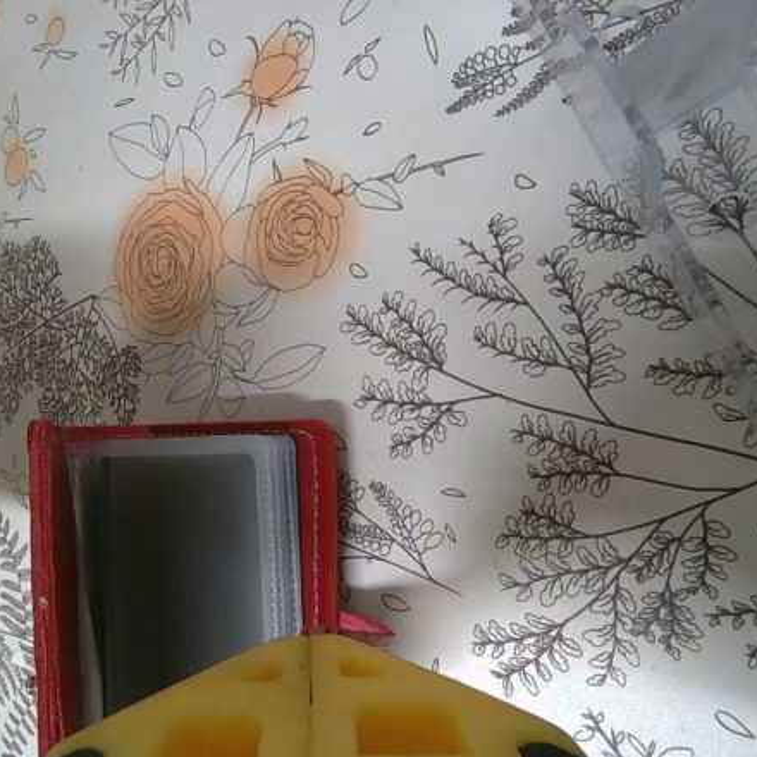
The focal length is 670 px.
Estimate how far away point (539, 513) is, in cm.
12.3
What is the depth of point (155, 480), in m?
0.159
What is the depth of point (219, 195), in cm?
16.6
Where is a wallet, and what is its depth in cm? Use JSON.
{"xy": [186, 537], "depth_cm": 15.7}
